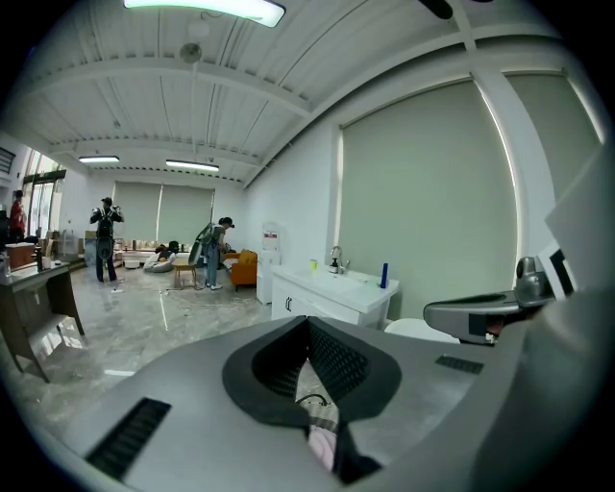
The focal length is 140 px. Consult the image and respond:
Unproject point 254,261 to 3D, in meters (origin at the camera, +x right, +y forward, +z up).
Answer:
(-1.208, 3.196, -0.352)

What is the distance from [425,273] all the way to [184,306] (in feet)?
9.69

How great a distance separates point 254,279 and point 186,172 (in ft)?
12.88

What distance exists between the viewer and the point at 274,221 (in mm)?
2668

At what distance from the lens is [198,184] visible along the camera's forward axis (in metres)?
3.67

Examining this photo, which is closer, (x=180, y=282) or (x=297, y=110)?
(x=297, y=110)

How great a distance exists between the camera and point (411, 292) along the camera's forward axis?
3.217ft

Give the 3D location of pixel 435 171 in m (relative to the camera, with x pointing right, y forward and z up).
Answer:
(0.983, 0.826, 0.575)

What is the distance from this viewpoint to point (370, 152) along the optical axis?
128.7 centimetres

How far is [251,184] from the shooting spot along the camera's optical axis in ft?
13.72

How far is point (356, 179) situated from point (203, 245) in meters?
2.67

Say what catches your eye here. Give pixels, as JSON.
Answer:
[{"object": "ceiling light", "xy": [208, 7]}]

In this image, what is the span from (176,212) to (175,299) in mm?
2996

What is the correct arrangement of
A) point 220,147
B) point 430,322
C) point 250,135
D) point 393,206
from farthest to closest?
1. point 220,147
2. point 250,135
3. point 393,206
4. point 430,322

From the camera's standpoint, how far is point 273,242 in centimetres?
231.2

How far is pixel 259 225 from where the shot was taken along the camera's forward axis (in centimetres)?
331.3

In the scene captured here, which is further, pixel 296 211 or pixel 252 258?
pixel 252 258

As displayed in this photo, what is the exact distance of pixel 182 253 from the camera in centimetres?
372.9
